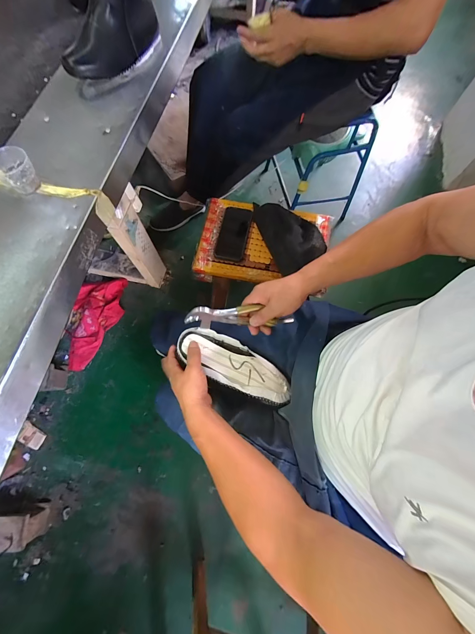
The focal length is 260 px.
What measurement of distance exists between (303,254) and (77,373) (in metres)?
0.995

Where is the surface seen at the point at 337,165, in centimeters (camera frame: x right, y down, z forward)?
(52.5, -79.9, 135.0)

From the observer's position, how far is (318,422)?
39.0 centimetres

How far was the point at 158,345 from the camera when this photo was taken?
0.636 m

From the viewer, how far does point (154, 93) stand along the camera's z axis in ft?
1.882

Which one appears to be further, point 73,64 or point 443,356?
point 73,64

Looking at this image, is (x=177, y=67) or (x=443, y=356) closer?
(x=443, y=356)

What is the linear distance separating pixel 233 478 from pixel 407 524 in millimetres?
200

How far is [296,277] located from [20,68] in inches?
33.84

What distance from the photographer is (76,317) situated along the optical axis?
1.122 meters

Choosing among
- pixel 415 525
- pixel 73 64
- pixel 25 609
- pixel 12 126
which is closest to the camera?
pixel 415 525

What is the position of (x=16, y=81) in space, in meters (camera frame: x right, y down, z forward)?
(-0.523, -0.557, 0.606)

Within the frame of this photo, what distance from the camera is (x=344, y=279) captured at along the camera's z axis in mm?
426

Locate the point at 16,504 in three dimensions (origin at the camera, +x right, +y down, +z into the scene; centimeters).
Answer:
(-77.5, 65.6, 89.9)

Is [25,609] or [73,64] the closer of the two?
[73,64]

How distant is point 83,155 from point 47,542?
1.191 meters

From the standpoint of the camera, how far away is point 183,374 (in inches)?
17.52

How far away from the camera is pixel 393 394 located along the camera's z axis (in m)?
0.298

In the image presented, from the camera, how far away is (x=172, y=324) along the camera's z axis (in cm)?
62.4

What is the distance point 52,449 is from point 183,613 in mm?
702

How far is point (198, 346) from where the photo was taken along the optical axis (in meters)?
0.484

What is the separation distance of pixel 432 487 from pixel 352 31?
0.884 meters

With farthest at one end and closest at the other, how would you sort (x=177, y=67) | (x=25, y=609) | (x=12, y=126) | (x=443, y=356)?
(x=25, y=609) > (x=177, y=67) > (x=12, y=126) > (x=443, y=356)
